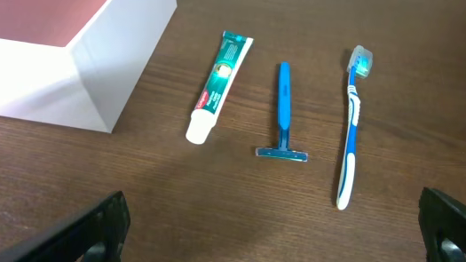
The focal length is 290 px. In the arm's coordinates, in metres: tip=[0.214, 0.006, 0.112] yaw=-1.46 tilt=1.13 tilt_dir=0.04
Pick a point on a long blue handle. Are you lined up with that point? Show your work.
Long blue handle: at (283, 109)
Going straight down, the gripper lands: below the picture
Error right in the picture ≈ 0.030 m
Error up in the picture ≈ 0.126 m
Picture right, in the arm's axes = (cos(yaw), sin(yaw)) = (cos(-1.46), sin(-1.46)) = (0.111, -0.994)
Picture up, in the arm's axes = (-sin(yaw), cos(yaw)) = (0.994, 0.111)
Move = error right × picture right + error up × picture up = 0.030 × (0.111, -0.994) + 0.126 × (0.994, 0.111) = (0.129, -0.016) m
New position = tip + move = (0.214, 0.006) + (0.129, -0.016) = (0.343, -0.010) m
Length of the move = √(0.129² + (-0.016)²) = 0.130 m
Lined up (within 0.02 m)? 0.130 ≥ 0.02, so no
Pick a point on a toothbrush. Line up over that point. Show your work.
Toothbrush: at (360, 59)
Going straight down, the gripper lands: below the picture
Error right in the picture ≈ 0.120 m
Error up in the picture ≈ 0.208 m
Picture right, in the arm's axes = (cos(yaw), sin(yaw)) = (cos(-1.46), sin(-1.46)) = (0.111, -0.994)
Picture up, in the arm's axes = (-sin(yaw), cos(yaw)) = (0.994, 0.111)
Move = error right × picture right + error up × picture up = 0.120 × (0.111, -0.994) + 0.208 × (0.994, 0.111) = (0.220, -0.096) m
New position = tip + move = (0.214, 0.006) + (0.220, -0.096) = (0.434, -0.090) m
Length of the move = √(0.220² + (-0.096)²) = 0.240 m
Lined up to begin with (within 0.02 m)? 0.240 ≥ 0.02, so no
